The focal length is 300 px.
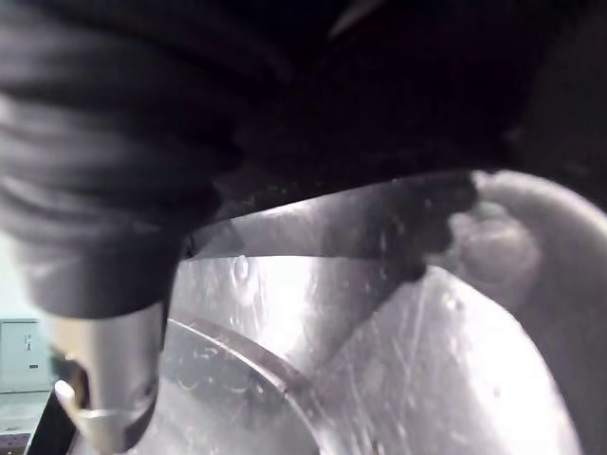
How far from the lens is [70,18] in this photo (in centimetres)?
9.7

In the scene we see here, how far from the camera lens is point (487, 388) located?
12.3 centimetres

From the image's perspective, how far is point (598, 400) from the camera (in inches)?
3.54

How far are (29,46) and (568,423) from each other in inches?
8.71

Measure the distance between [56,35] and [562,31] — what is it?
16.3 centimetres

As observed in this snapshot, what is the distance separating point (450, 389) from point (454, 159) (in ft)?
0.328

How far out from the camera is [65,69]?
0.103 m

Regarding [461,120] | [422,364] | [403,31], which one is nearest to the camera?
[403,31]

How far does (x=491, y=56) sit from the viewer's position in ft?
0.331

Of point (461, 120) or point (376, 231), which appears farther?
point (376, 231)

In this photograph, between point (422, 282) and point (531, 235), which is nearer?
point (531, 235)

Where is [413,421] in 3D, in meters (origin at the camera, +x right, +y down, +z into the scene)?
(0.060, 0.086, 0.145)

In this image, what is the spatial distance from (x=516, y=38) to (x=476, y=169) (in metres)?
0.043

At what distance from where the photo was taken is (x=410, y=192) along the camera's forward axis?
0.438ft

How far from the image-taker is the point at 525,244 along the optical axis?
0.357 feet

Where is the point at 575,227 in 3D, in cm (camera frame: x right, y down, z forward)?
(9.2, -0.5, 9.5)

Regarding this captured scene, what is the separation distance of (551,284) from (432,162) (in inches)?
2.41

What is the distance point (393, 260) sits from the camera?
14.5 centimetres

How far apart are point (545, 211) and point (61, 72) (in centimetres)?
17.4

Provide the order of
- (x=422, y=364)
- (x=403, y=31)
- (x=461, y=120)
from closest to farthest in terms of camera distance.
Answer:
(x=403, y=31), (x=461, y=120), (x=422, y=364)

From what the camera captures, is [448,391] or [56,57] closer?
[56,57]

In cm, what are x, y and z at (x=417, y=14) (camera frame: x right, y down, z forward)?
(3.7, -6.5, 8.5)

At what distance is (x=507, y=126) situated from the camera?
0.108 metres
